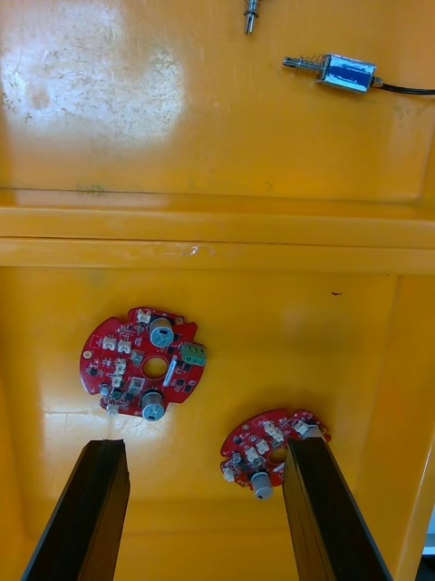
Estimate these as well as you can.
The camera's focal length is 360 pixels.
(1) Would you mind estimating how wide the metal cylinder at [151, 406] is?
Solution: 0.6 in
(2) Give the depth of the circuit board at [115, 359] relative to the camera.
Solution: 10.1 in
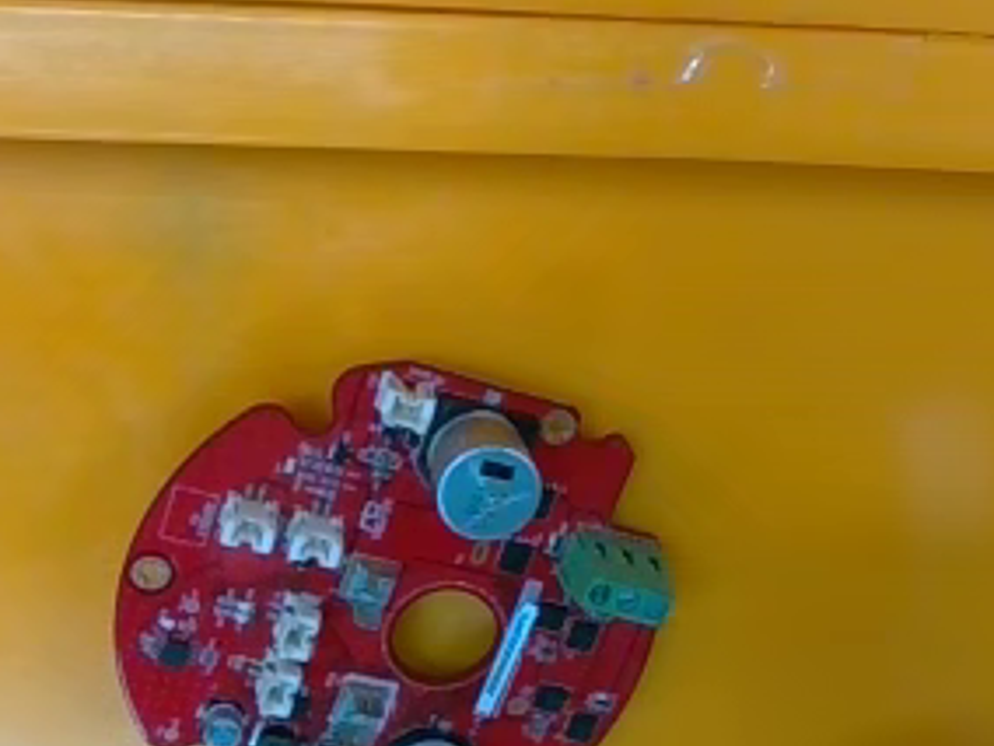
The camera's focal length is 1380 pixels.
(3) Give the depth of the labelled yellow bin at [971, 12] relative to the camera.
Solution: 6.0 in
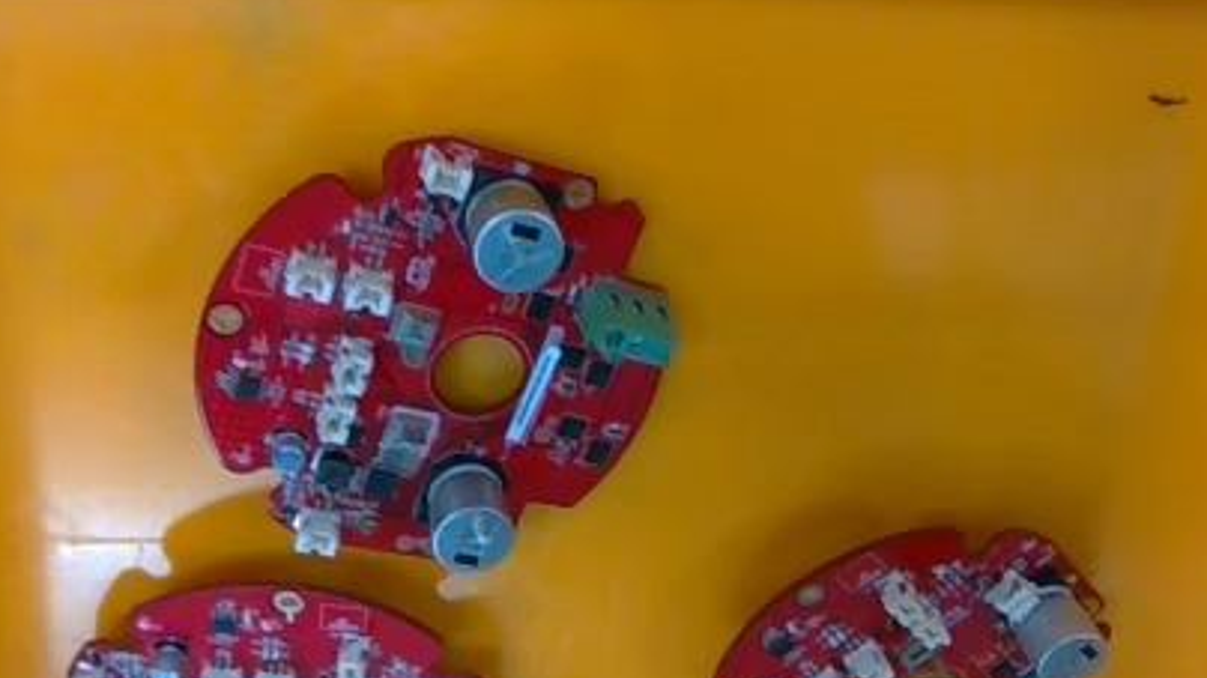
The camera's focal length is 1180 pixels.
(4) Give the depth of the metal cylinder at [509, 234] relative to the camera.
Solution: 8.0 in
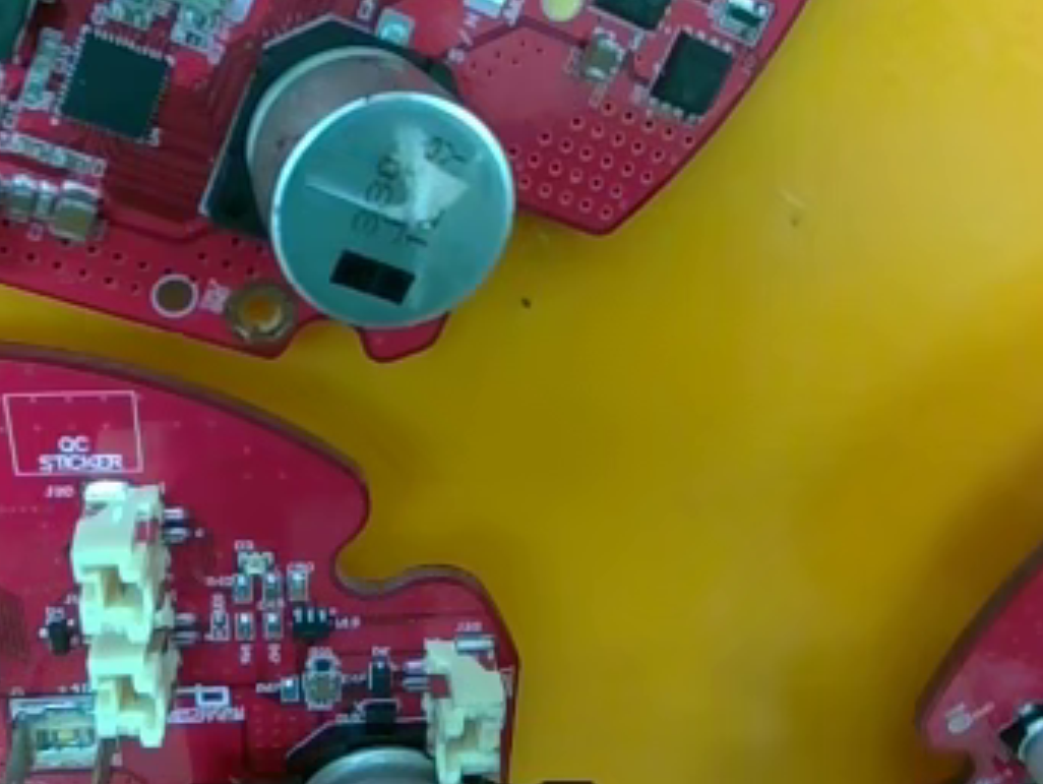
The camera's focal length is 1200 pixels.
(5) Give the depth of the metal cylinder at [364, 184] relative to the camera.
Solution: 2.9 in
